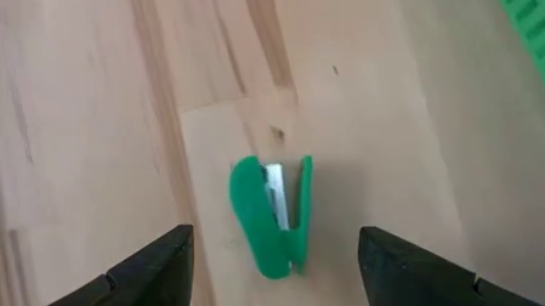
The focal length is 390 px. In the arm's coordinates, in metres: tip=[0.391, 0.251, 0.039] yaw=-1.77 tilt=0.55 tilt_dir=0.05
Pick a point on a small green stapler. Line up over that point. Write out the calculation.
Small green stapler: at (272, 214)
Where the gripper would land: (284, 252)
Gap right in the image ≈ -0.003 m
Gap up in the image ≈ 0.012 m
Image right, in the arm's axes = (cos(yaw), sin(yaw)) = (cos(-1.77), sin(-1.77)) = (-0.198, -0.980)
Image up, in the arm's axes = (-sin(yaw), cos(yaw)) = (0.980, -0.198)
Move = gap right · image right + gap up · image up = -0.003 · (-0.198, -0.980) + 0.012 · (0.980, -0.198) = (0.012, 0.001) m
New position = tip + move = (0.391, 0.251) + (0.012, 0.001) = (0.403, 0.252) m
Length of the move = √(0.012² + 0.001²) = 0.012 m
Lined up already (within 0.02 m)? 0.012 < 0.02, so yes
